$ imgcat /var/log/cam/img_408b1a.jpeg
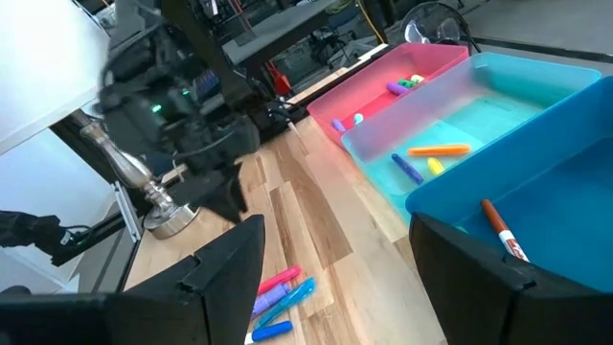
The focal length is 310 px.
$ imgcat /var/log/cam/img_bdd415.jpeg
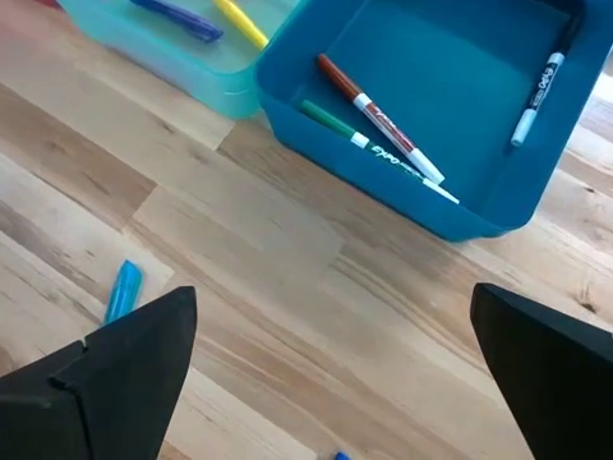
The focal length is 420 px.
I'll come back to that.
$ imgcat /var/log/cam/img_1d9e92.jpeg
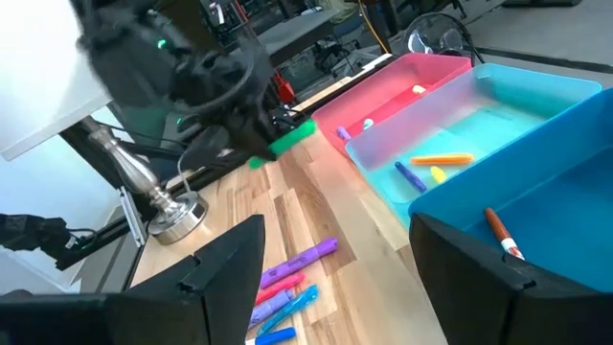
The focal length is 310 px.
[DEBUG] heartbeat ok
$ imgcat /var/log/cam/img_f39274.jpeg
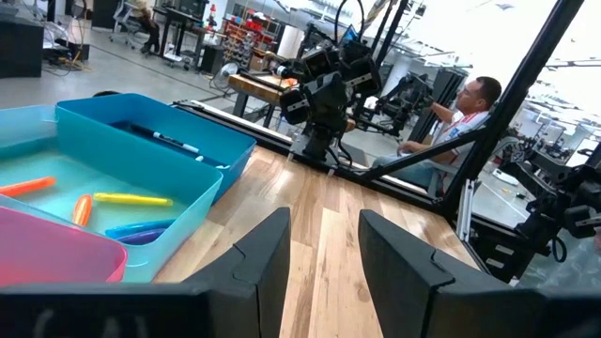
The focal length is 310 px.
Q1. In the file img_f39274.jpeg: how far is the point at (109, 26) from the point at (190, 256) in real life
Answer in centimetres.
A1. roughly 566.1 centimetres

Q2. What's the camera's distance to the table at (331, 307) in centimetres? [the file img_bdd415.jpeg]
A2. roughly 27.9 centimetres

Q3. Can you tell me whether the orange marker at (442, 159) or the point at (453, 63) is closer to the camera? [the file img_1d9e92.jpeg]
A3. the orange marker at (442, 159)

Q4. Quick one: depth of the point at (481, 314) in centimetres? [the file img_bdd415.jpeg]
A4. roughly 10.3 centimetres

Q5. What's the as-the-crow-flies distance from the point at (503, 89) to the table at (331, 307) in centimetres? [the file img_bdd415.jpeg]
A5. roughly 22.3 centimetres

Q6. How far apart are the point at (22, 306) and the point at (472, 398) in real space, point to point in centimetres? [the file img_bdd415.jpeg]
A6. roughly 30.1 centimetres

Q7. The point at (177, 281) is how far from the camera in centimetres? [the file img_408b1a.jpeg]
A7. roughly 6.1 centimetres

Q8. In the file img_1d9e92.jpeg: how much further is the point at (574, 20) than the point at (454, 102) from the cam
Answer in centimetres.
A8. roughly 182.3 centimetres

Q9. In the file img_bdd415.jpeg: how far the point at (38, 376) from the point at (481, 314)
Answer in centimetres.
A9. roughly 9.4 centimetres

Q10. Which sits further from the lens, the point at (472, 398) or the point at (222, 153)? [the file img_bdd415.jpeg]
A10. the point at (222, 153)

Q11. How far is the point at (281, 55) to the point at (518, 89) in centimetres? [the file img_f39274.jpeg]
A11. roughly 190.0 centimetres

